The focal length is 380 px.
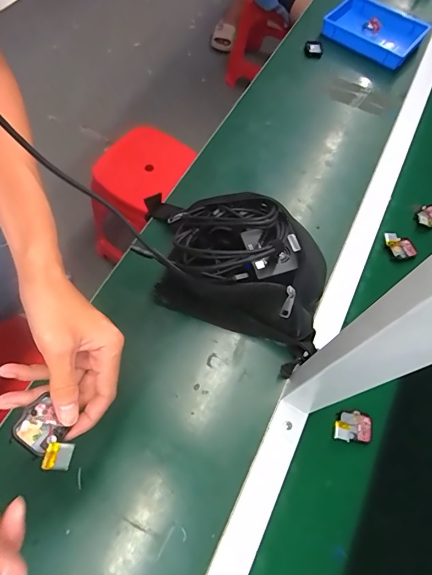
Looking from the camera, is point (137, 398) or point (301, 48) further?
point (301, 48)

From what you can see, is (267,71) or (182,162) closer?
(267,71)

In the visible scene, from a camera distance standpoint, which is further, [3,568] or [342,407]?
[342,407]

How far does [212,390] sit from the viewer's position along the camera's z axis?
0.520 metres

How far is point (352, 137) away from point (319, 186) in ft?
0.509

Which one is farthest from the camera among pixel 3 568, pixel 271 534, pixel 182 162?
pixel 182 162

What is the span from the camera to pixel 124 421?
0.503m

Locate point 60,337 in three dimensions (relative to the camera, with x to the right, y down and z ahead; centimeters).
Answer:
(-12.3, 3.9, 30.6)

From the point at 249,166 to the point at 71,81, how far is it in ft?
4.519

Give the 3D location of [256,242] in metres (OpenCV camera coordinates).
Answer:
(0.053, -0.060, 0.503)

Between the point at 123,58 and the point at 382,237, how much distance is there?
1679 millimetres

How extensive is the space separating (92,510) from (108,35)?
2014 millimetres

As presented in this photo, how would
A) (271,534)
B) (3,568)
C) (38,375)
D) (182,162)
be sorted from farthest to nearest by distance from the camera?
(182,162) > (271,534) > (38,375) > (3,568)

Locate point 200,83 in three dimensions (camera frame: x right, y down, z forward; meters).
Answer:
(-0.078, -0.994, 1.806)

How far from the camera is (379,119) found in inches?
29.94

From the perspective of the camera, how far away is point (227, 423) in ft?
1.656

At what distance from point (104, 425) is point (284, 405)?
0.766ft

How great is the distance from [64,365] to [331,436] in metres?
0.356

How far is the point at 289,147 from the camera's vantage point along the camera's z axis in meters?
0.700

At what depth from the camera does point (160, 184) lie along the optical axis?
3.283 feet

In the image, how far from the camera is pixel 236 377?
53.3cm

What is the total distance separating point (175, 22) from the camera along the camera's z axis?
194.3 cm

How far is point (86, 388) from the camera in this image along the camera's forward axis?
0.346m
